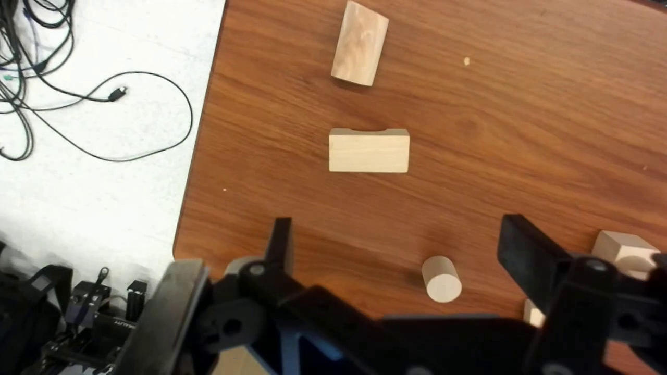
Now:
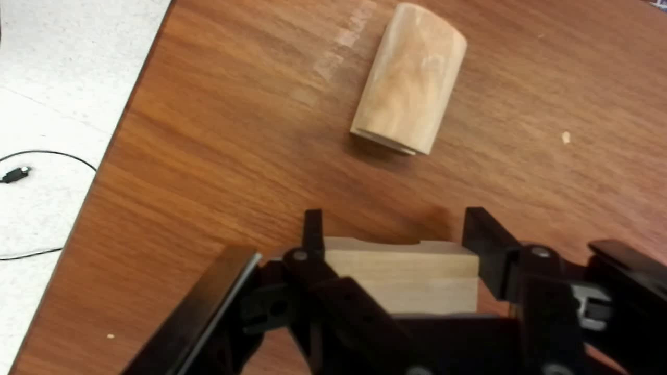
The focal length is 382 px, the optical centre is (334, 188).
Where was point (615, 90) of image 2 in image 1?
[499, 26]
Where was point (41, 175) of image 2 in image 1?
[135, 93]
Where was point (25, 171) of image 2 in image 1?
[123, 90]
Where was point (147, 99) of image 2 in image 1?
[221, 66]
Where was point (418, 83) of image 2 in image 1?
[359, 48]
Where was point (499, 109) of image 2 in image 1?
[422, 48]
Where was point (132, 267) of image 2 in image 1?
[229, 156]
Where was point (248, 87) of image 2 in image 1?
[273, 52]
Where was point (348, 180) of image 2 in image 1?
[335, 100]
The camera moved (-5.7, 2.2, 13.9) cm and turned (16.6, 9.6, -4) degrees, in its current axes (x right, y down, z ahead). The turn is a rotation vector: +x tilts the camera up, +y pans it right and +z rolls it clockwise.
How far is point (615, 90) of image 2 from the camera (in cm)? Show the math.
Same point in image 1: (499, 26)
Lens distortion: small
Corrected for the turn = (499, 26) rotated by (-16.6, -9.6, 4) degrees = (425, 159)
Parallax in x = 425 - 615 = -190 px
Pixels from centre = 425 - 334 = 91 px
Depth = (focal length · move right - pixels from centre · move ahead) / parallax = (382 · (-5.7) - 91 · 13.9) / (-190) = (-2177.4 - 1264.9) / (-190) = -3442.3 / (-190) = 18.1 cm
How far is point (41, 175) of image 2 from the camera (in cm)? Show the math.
Same point in image 1: (135, 93)
Lens distortion: small
Corrected for the turn = (135, 93) rotated by (-16.6, -9.6, 4) degrees = (58, 185)
Parallax in x = 58 - 41 = 17 px
Pixels from centre = 58 - 334 = -276 px
Depth = (focal length · move right - pixels from centre · move ahead) / parallax = (382 · (-5.7) - (-276) · 13.9) / 17 = (-2177.4 - (-3836.4)) / 17 = 1659 / 17 = 97.6 cm
